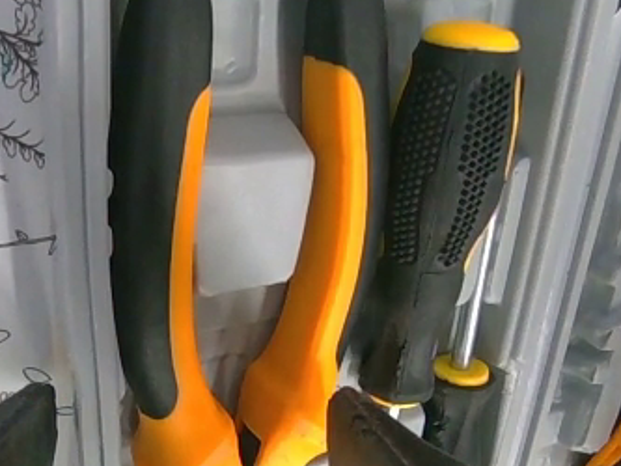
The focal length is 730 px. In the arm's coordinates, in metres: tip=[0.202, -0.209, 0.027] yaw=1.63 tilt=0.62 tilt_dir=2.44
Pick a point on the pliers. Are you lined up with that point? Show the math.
Pliers: at (204, 457)
Going straight down, the gripper lands at: (187, 400)
Offset right in the picture ≈ 0.001 m
Offset up in the picture ≈ -0.011 m
Picture right, in the arm's axes = (cos(yaw), sin(yaw)) = (cos(1.63), sin(1.63)) = (-0.059, 0.998)
Picture up, in the arm's axes = (-sin(yaw), cos(yaw)) = (-0.998, -0.059)
Move = offset right × picture right + offset up × picture up = 0.001 × (-0.059, 0.998) + (-0.011) × (-0.998, -0.059) = (0.011, 0.002) m
Target = tip + move = (0.202, -0.209) + (0.011, 0.002) = (0.213, -0.207) m
Distance to move = √(0.011² + 0.002²) = 0.011 m
Lined up (within 0.02 m)? 0.011 < 0.02, so yes
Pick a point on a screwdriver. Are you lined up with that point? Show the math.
Screwdriver: at (452, 140)
Going straight down, the gripper lands at: (187, 400)
Offset right in the picture ≈ 0.049 m
Offset up in the picture ≈ 0.052 m
Picture right, in the arm's axes = (cos(yaw), sin(yaw)) = (cos(1.63), sin(1.63)) = (-0.059, 0.998)
Picture up, in the arm's axes = (-sin(yaw), cos(yaw)) = (-0.998, -0.059)
Move = offset right × picture right + offset up × picture up = 0.049 × (-0.059, 0.998) + 0.052 × (-0.998, -0.059) = (-0.055, 0.046) m
Target = tip + move = (0.202, -0.209) + (-0.055, 0.046) = (0.147, -0.163) m
Distance to move = √((-0.055)² + 0.046²) = 0.072 m
Lined up (within 0.02 m)? 0.072 ≥ 0.02, so no
